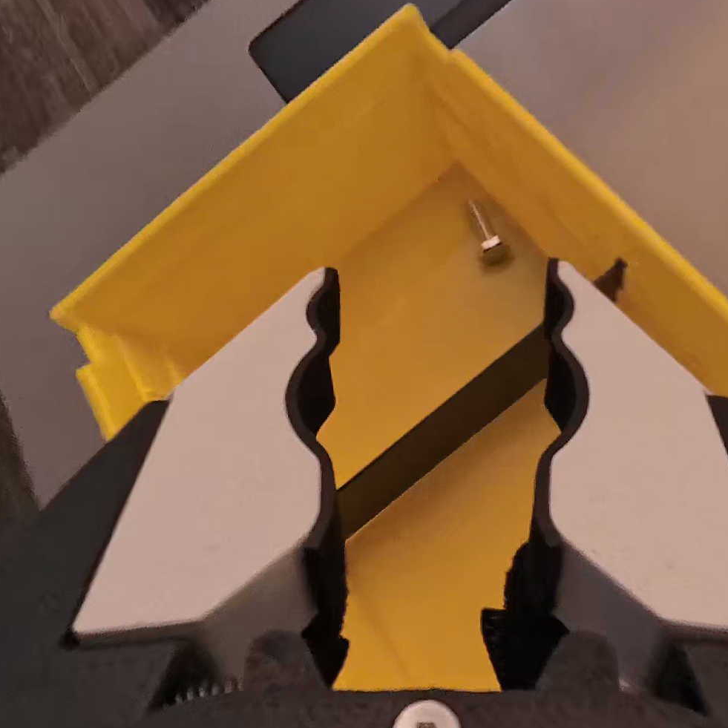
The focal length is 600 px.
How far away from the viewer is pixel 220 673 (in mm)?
71

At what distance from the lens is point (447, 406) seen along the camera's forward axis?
0.23 m

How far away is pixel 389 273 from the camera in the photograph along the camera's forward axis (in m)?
0.34

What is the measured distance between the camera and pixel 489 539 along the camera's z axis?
288 mm

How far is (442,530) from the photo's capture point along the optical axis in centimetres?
29.9

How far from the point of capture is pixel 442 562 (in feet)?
0.97

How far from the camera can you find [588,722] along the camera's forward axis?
0.167 feet

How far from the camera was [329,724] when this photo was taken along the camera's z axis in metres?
0.05
